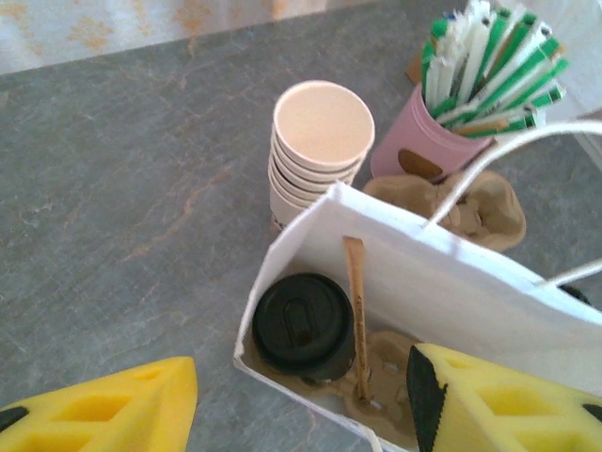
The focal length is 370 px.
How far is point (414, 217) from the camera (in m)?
0.216
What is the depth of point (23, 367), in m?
0.381
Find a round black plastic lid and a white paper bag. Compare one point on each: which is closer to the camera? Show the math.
Round black plastic lid: at (304, 315), depth ≈ 31.0 cm
White paper bag: at (439, 289), depth ≈ 27.9 cm
Depths: 27.9 < 31.0
Closer to the camera: white paper bag
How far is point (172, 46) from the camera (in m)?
0.568
